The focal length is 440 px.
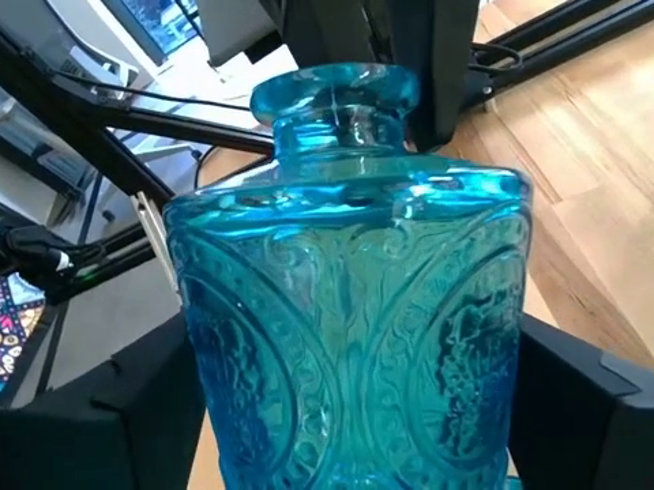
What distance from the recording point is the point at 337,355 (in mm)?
67

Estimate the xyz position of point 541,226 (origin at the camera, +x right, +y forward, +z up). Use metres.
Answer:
(0.192, 0.406, 0.017)

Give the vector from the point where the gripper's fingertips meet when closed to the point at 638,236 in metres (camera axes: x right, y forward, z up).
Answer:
(0.244, 0.256, 0.025)

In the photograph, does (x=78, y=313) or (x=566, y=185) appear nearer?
(x=566, y=185)

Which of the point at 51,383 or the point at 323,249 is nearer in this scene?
the point at 323,249

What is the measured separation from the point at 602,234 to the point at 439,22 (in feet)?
1.189

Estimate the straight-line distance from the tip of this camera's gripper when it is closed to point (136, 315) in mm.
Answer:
2011

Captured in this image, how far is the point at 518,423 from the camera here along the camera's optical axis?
0.288 ft

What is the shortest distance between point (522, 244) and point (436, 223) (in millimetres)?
19

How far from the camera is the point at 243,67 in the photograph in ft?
2.723

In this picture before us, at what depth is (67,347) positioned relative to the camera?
6.578ft

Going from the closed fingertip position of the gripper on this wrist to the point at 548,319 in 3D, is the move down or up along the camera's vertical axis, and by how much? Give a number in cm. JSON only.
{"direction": "down", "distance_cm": 4.1}

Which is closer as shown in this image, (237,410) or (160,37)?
(237,410)

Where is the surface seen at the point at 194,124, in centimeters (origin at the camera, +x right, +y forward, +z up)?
(-15.0, 48.9, 13.6)

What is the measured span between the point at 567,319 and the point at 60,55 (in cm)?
226.8

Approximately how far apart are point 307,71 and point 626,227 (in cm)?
38.6

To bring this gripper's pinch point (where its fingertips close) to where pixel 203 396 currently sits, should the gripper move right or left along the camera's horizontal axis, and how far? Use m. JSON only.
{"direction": "left", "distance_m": 0.030}

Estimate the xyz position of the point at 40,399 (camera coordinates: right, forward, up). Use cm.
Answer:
(-4.0, 5.9, -2.2)

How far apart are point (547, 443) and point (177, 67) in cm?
354.9

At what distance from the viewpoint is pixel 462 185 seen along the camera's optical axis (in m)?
0.066

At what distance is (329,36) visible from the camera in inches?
3.22

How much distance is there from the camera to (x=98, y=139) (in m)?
0.478

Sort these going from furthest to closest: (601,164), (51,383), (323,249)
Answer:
(51,383)
(601,164)
(323,249)

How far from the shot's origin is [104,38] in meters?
2.862

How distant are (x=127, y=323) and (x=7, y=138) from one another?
4.489 feet

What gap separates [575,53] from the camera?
0.500m

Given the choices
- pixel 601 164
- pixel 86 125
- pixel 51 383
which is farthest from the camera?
pixel 51 383
